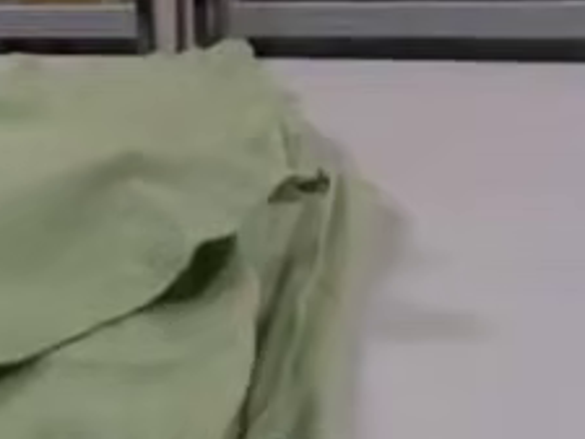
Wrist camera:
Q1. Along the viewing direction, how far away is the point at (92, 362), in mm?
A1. 284 mm.

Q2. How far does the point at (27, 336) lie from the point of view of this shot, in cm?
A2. The depth is 29.3 cm.

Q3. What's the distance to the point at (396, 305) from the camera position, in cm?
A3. Estimated at 33.3 cm.

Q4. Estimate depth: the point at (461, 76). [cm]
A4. The point at (461, 76) sits about 56.2 cm away.

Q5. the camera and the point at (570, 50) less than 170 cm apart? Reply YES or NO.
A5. YES

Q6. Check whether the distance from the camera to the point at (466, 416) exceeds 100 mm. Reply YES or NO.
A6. YES

